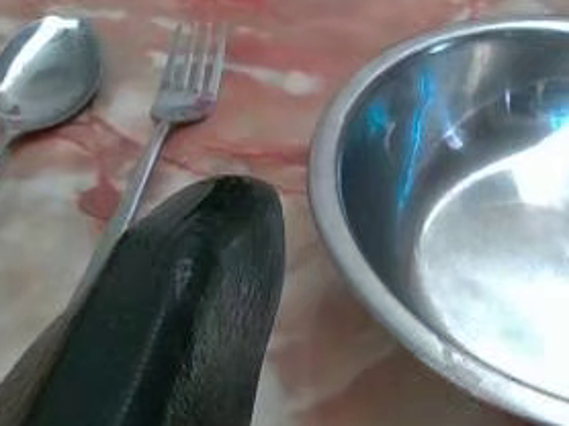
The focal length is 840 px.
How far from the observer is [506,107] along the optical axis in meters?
0.27

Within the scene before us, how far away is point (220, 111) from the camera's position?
1.036 ft

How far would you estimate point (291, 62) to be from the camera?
34.1cm

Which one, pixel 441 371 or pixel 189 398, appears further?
pixel 441 371

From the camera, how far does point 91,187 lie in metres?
0.29

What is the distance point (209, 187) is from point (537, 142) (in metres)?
0.20

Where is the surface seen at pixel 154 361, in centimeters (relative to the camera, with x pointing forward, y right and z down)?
(6.6, -0.9, 1.1)

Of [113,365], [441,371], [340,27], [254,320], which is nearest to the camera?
[113,365]

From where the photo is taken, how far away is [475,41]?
265mm

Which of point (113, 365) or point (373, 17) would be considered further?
point (373, 17)

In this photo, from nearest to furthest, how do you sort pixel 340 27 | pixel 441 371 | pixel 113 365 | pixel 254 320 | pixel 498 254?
1. pixel 113 365
2. pixel 254 320
3. pixel 441 371
4. pixel 498 254
5. pixel 340 27

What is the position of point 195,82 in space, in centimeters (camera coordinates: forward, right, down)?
(32.7, -3.3, -5.0)

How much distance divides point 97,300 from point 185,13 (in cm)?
31.7

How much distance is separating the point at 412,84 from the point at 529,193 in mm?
52

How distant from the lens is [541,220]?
0.842 feet

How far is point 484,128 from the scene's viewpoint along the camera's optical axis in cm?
26.6

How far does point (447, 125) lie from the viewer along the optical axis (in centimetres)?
26.3

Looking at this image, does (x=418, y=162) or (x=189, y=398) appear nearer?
(x=189, y=398)

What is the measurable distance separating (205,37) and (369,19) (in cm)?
7.2

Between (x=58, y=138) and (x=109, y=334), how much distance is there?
9.86 inches

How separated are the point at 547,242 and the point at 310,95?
114 millimetres

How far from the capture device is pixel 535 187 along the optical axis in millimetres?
264

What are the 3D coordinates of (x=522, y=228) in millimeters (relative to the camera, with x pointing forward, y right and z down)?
(254, 74, 5)
